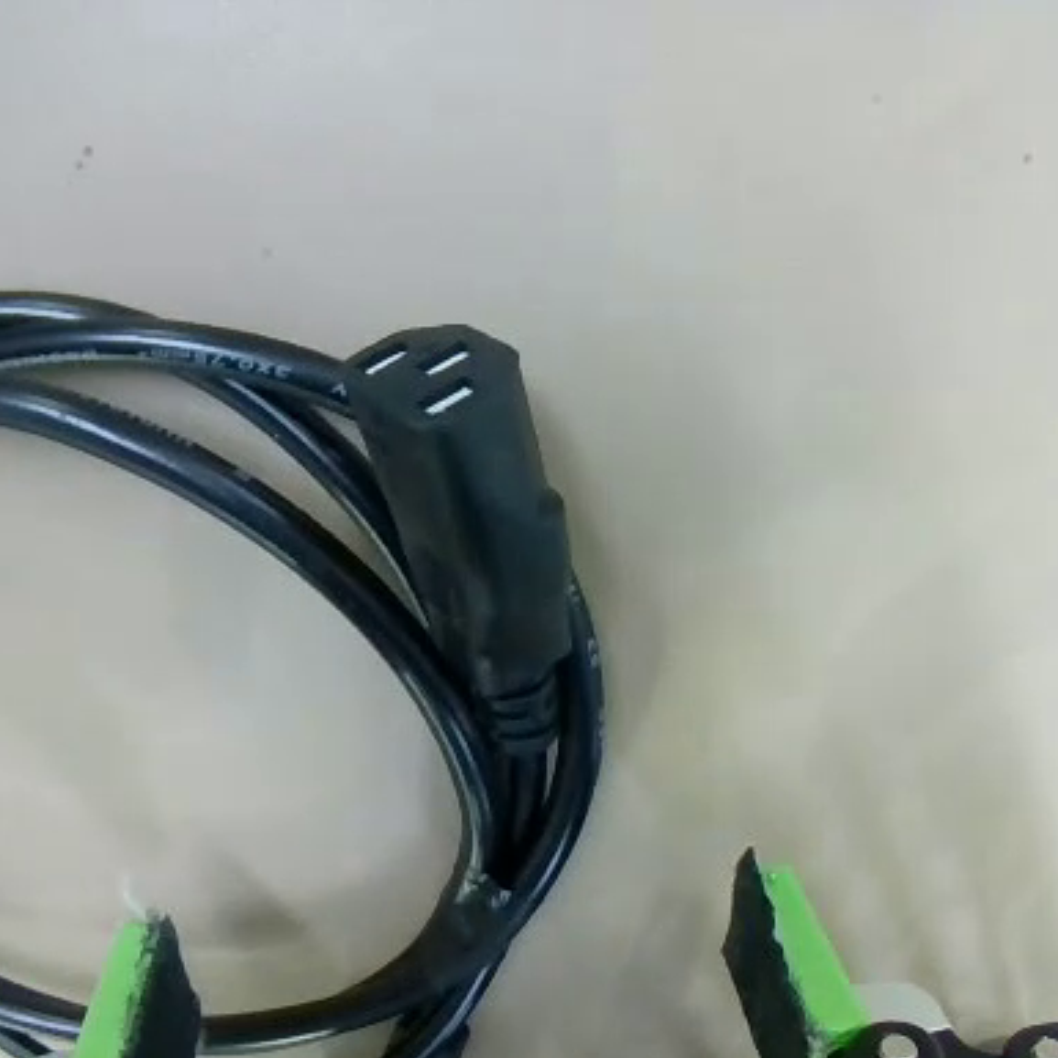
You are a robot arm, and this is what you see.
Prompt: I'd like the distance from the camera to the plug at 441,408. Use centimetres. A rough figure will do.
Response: 10

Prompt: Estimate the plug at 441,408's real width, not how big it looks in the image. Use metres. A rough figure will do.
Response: 0.02

